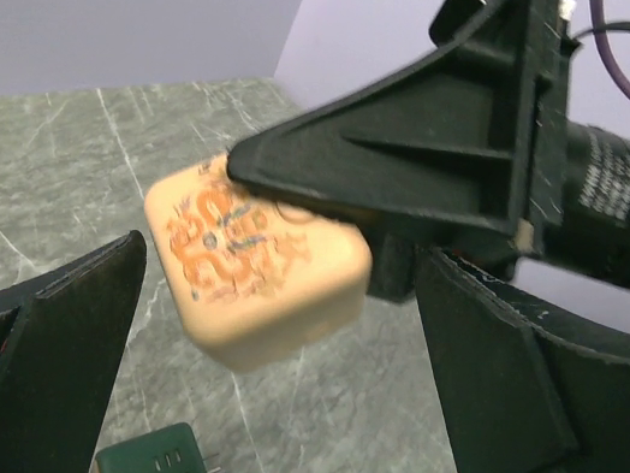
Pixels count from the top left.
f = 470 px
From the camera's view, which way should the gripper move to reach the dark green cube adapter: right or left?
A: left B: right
A
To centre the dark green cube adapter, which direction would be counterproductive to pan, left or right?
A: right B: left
A
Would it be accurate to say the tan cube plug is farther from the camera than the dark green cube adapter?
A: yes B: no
B
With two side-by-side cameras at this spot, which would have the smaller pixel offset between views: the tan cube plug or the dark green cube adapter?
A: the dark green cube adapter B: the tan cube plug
A
